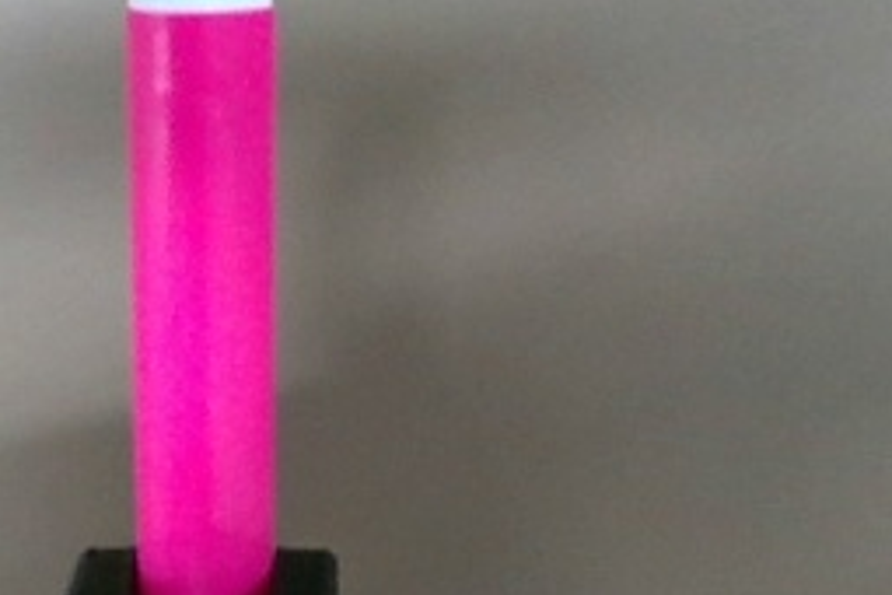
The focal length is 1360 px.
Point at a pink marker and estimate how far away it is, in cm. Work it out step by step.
Location: (201, 19)
Opposite edges: (138, 446), (274, 446)
Apparent size = 274 − 138 = 136 px
Real size ≈ 1.5 cm
Distance = focal length × real size / apparent size = 1360 × 1.5 / 136 = 15.0 cm
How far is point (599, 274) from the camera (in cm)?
23.0
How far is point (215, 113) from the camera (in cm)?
13.9
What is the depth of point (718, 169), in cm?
22.9
